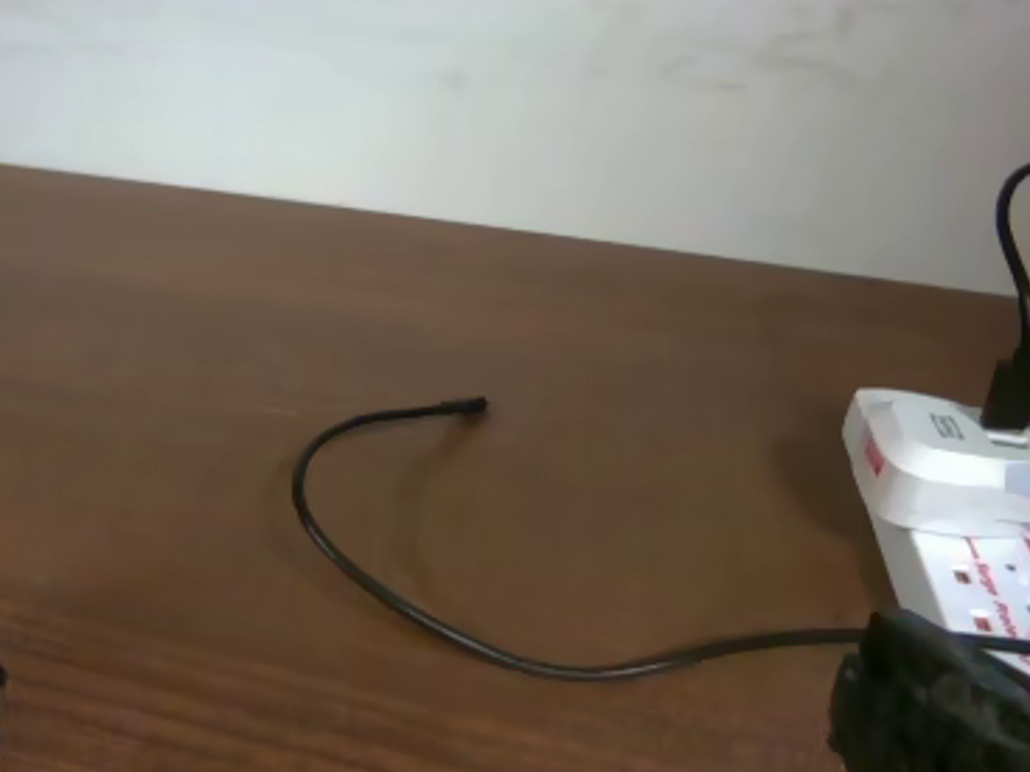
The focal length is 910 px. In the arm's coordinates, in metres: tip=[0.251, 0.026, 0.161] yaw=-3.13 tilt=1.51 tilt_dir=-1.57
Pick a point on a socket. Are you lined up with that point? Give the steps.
Socket: at (994, 568)
Going straight down, the gripper lands: below the picture
Offset right in the picture ≈ 0.212 m
Offset up in the picture ≈ 0.176 m
Picture right, in the arm's axes = (cos(yaw), sin(yaw)) = (cos(-3.13), sin(-3.13)) = (-1.000, -0.012)
Picture up, in the arm's axes = (-sin(yaw), cos(yaw)) = (0.012, -1.000)
Move = offset right × picture right + offset up × picture up = 0.212 × (-1.000, -0.012) + 0.176 × (0.012, -1.000) = (-0.210, -0.179) m
Goal = tip + move = (0.251, 0.026) + (-0.210, -0.179) = (0.041, -0.153) m
Length of the move = √((-0.210)² + (-0.179)²) = 0.276 m
Lined up (within 0.02 m)? 0.276 ≥ 0.02, so no
